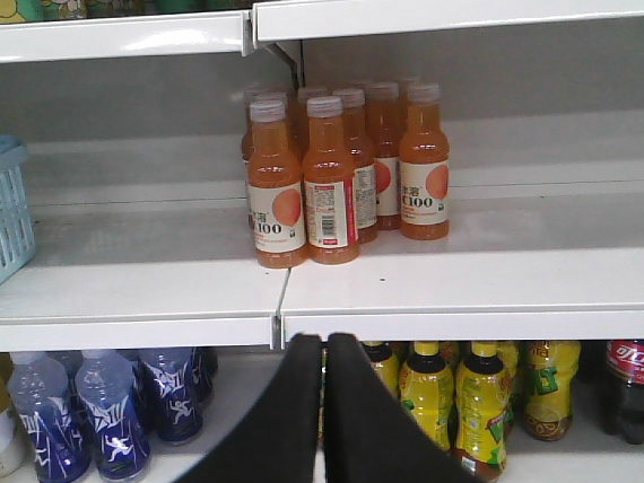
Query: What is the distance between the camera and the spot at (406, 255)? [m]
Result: Relative to the camera, the spot at (406, 255) sits at a depth of 0.688 m.
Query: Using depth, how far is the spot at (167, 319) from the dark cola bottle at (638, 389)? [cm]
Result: The spot at (167, 319) and the dark cola bottle at (638, 389) sit about 60.2 cm from each other.
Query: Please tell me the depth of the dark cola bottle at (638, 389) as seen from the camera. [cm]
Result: From the lens, the dark cola bottle at (638, 389) is about 73.2 cm away.
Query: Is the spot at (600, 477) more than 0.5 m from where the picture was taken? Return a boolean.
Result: True
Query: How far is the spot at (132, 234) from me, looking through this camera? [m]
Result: The depth of the spot at (132, 234) is 0.817 m.
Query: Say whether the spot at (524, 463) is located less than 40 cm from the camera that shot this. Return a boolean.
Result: False
